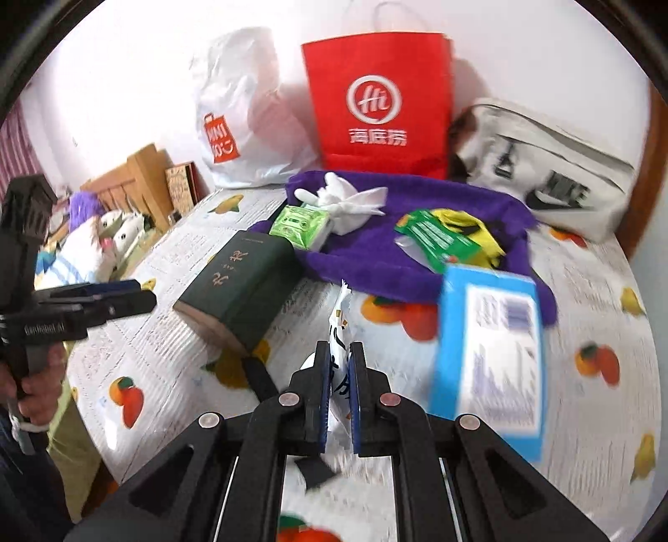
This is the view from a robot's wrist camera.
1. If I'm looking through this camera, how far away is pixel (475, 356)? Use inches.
roughly 6.0 in
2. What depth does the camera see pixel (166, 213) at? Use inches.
roughly 32.2 in
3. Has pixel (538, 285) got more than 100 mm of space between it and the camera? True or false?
true
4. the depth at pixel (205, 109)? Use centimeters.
roughly 34.0 cm
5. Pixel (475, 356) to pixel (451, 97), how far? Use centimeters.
roughly 39.1 cm
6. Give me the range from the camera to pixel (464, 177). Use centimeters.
roughly 41.3 cm
